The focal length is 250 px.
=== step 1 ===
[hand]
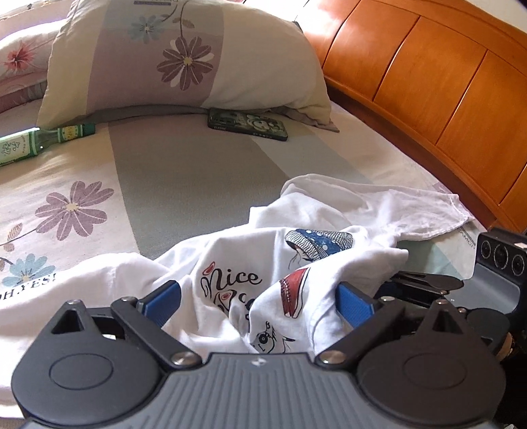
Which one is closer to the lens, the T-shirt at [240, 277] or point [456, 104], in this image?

the T-shirt at [240, 277]

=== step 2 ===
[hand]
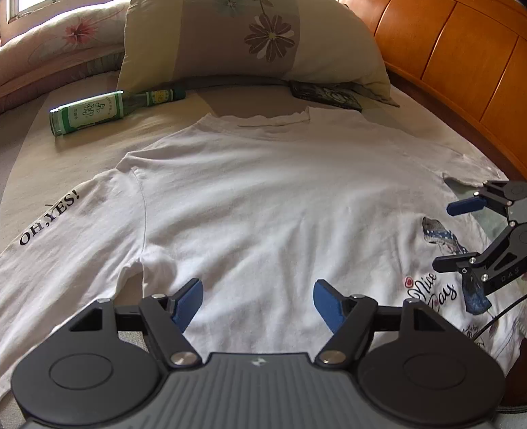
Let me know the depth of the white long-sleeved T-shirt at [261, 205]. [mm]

252 mm

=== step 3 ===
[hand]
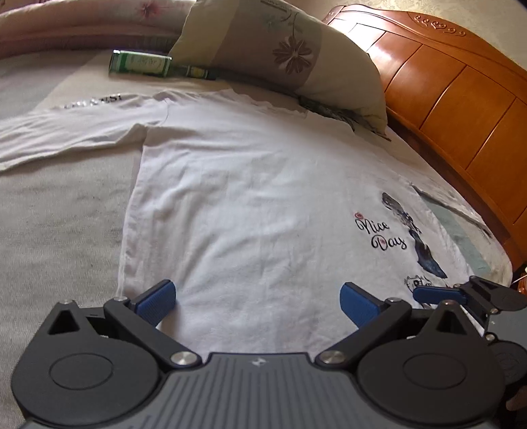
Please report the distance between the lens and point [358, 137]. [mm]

531 mm

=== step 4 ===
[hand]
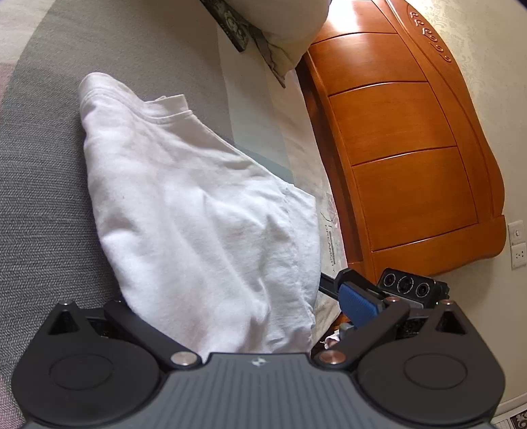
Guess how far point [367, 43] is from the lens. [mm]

718 mm

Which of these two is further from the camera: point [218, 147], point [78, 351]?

point [218, 147]

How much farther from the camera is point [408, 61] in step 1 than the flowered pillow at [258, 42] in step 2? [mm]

179 mm

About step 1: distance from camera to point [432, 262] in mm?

326 mm

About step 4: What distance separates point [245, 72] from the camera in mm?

376 mm

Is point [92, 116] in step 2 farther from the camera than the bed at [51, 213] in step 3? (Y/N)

Y

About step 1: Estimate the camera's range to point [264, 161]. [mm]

401 mm

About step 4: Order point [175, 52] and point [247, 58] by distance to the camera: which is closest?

point [175, 52]

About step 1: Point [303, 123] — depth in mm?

561 mm

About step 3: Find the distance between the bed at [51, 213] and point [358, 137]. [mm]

570 mm

